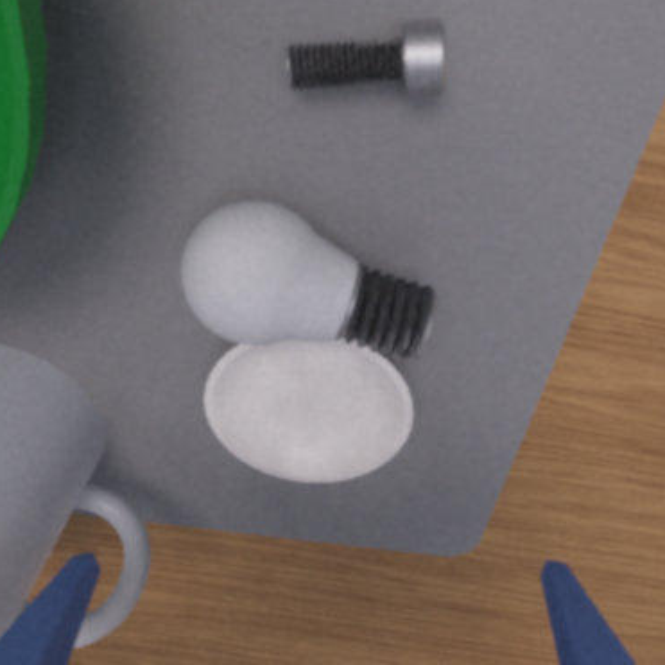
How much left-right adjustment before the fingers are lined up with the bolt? Right 0.4 inches.
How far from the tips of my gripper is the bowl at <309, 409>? 4.1 inches.
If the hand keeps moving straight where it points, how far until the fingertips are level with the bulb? 2.4 inches.
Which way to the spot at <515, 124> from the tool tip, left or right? Right.
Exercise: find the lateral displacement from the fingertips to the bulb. Left 0.4 inches.
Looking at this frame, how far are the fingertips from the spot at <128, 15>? 5.9 inches.
